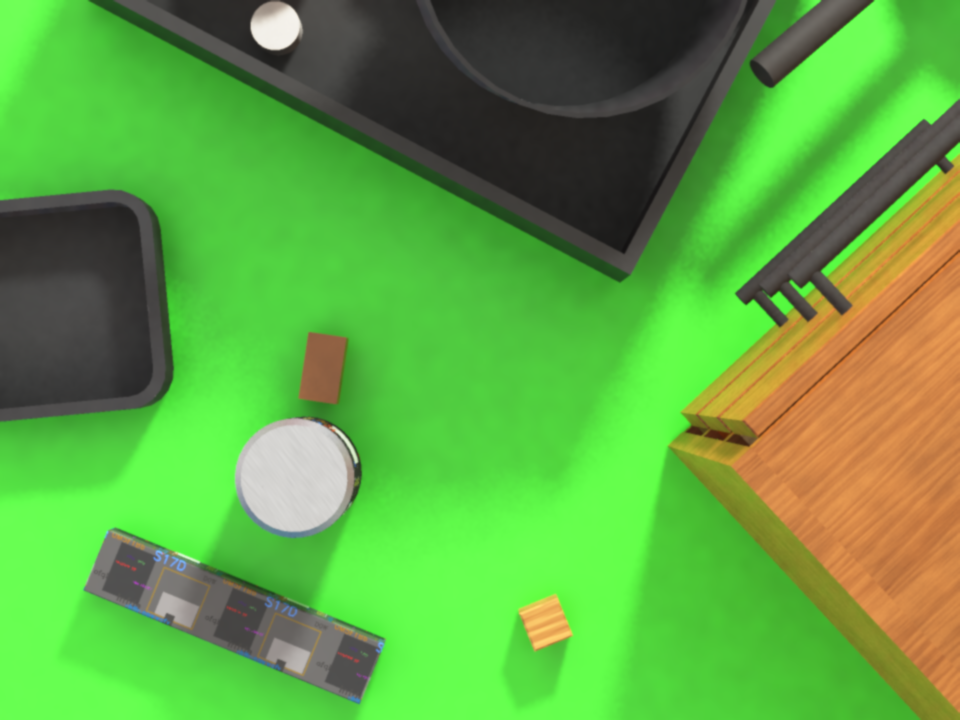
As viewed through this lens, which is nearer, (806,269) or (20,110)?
(806,269)

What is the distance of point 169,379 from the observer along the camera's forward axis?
1643mm

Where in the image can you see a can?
(298, 476)

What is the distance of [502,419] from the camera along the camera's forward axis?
166.2 cm

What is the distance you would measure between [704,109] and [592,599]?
340mm

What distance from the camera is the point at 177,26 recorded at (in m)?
1.545

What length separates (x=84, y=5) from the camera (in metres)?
1.665

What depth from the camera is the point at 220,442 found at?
1.662 m

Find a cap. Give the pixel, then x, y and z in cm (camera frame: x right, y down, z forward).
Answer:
(276, 28), at (-13.3, -21.6, 163.4)

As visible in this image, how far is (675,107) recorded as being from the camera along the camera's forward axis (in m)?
1.661

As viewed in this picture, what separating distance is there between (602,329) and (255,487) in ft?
0.872

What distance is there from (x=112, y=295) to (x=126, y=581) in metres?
0.190

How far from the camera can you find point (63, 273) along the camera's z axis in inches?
65.35

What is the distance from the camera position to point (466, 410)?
1662 mm

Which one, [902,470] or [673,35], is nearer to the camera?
[902,470]

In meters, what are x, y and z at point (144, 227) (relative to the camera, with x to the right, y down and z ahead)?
(-0.217, -0.086, 1.619)

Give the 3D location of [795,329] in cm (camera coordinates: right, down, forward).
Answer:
(18.6, -1.8, 147.8)

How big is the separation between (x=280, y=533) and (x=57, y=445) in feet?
0.646

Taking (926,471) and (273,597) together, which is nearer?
(926,471)
